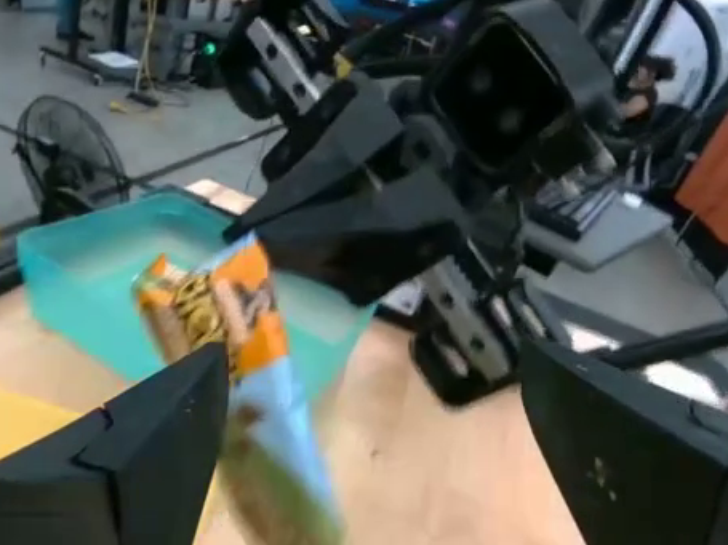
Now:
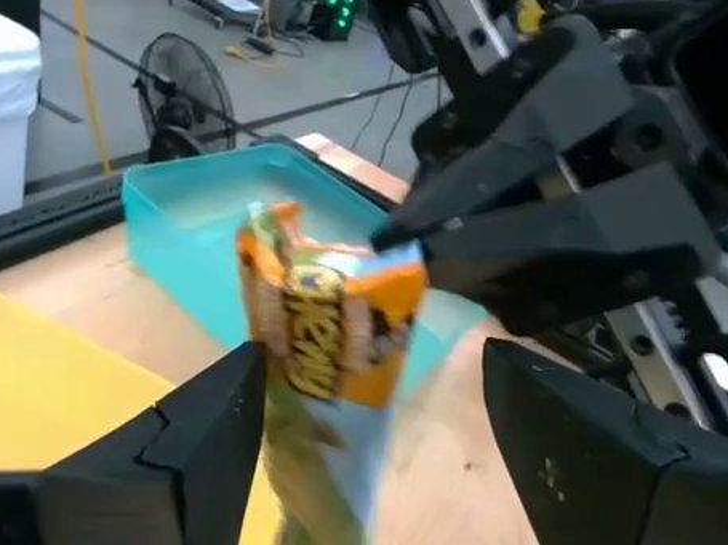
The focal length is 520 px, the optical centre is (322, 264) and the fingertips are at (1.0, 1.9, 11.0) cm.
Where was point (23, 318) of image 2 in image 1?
out of view
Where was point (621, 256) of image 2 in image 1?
[407, 232]
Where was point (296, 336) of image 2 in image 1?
[192, 339]
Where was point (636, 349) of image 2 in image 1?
[444, 305]
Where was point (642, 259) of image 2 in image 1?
[426, 233]
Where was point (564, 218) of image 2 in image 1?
[360, 208]
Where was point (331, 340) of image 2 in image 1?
[216, 325]
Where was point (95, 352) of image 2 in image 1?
[15, 401]
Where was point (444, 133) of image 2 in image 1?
[283, 161]
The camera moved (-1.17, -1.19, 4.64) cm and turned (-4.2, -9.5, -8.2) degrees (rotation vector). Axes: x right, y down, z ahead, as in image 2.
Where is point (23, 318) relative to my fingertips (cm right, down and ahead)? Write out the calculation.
Match in image 1: out of view, so can't triangulate
Depth ≈ 26.1 cm
Right of the camera ≈ -15.2 cm
Down from the camera ≈ 2.8 cm
Offset = (right, down, depth) - fingertips = (-15.2, 2.8, 26.1) - (1.0, 1.9, 11.0) = (-16.2, 0.9, 15.1) cm
Would closing now pinch that exact spot? no
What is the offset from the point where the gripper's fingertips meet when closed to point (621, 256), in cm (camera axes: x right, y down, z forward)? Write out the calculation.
Match in image 1: (407, 232)
Lens distortion: small
Without the rotation = (407, 232) rotated by (4.2, 9.5, 8.2) degrees = (506, 211)
Parallax in x = 506 - 621 = -115 px
Pixels from centre = 506 - 322 = 184 px
Depth = (focal length * move right - pixels from centre * move ahead) / parallax = (520 * (-1.17) - 184 * 4.64) / (-115) = (-608.4 - 853.76) / (-115) = -1462.16 / (-115) = 12.7 cm
Right of the camera = (x - centre x) * depth / focal length = (621 - 322) * 12.7 / 520 = 7.3 cm
Down from the camera = (y - centre y) * depth / focal length = (256 - 264) * 12.7 / 520 = -0.2 cm
Offset = (right, down, depth) - fingertips = (7.3, -0.2, 12.7) - (1.0, 1.9, 11.0) = (6.3, -2.1, 1.7) cm
Would closing now pinch that exact spot? no
